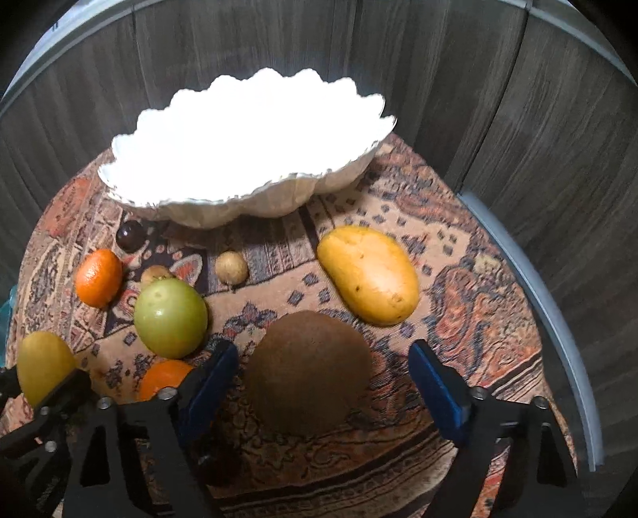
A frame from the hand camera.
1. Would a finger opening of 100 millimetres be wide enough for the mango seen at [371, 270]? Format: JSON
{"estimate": true}
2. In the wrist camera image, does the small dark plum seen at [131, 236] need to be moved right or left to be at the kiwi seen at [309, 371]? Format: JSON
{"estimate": "right"}
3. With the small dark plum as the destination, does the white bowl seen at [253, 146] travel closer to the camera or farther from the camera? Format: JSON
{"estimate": "closer"}
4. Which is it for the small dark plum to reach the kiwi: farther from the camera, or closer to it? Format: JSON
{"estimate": "closer"}
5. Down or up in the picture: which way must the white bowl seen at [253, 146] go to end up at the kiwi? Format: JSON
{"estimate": "down"}
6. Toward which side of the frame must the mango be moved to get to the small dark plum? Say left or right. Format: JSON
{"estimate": "left"}
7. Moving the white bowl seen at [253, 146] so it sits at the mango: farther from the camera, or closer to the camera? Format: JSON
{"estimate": "closer"}
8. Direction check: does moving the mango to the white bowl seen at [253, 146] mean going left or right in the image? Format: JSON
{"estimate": "left"}
